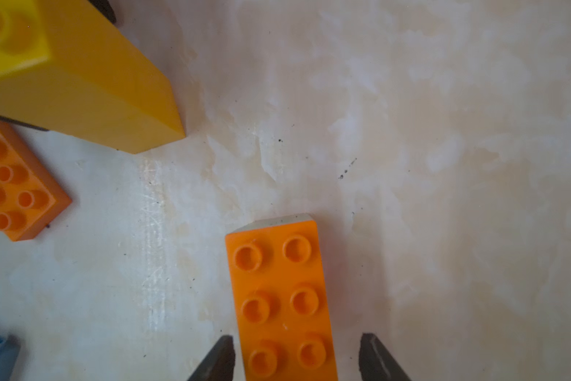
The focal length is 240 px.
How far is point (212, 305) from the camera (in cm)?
14.4
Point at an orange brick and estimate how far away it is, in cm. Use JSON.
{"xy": [274, 260], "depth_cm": 8.5}
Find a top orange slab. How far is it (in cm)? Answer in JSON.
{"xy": [10, 184], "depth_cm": 12.8}
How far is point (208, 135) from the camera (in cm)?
14.1
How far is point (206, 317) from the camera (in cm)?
14.4
